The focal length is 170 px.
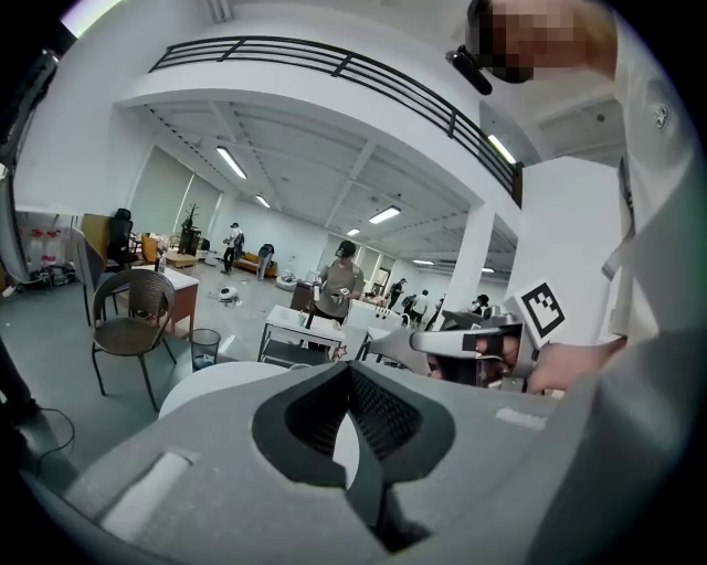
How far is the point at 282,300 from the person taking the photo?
3.969m

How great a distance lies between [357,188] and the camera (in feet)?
9.534

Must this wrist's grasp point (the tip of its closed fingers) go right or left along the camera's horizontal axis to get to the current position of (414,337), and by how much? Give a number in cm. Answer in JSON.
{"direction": "right", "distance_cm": 7.3}

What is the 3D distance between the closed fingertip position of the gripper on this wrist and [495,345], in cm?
16.0

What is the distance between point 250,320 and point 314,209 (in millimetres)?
3546

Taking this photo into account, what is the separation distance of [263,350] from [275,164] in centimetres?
329.3

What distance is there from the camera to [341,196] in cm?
315.9

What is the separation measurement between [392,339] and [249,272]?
553.3cm

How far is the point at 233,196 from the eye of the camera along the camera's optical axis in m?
4.160

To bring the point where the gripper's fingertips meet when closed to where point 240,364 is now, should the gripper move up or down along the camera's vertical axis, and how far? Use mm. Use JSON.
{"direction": "down", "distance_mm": 250}

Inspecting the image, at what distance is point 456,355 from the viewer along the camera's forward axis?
0.523 feet

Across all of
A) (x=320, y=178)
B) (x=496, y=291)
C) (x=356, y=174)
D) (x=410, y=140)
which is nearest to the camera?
(x=410, y=140)

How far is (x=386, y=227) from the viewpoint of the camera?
15.029 ft

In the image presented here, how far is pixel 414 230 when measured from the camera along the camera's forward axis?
374.7 centimetres

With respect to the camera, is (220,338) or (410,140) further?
(410,140)

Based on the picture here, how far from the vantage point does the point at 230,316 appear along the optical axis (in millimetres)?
2337

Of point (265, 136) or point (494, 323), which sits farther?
point (265, 136)

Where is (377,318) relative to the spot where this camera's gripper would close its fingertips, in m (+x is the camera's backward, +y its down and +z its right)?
(-4.107, 0.988, 0.685)

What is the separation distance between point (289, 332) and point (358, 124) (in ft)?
6.392

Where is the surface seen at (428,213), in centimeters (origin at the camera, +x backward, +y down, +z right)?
(-294.2, -126.5, 150.5)

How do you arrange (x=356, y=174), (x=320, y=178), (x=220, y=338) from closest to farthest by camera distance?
1. (x=220, y=338)
2. (x=356, y=174)
3. (x=320, y=178)

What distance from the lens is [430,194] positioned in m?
2.316

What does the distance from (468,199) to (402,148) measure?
3.401ft

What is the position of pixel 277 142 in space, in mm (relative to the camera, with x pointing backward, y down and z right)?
(-2025, -2098, -1120)

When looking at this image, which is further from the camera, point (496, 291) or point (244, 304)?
point (496, 291)

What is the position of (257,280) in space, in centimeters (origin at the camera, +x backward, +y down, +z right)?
(-474.1, 7.6, -285.0)

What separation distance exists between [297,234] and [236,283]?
2.249 metres
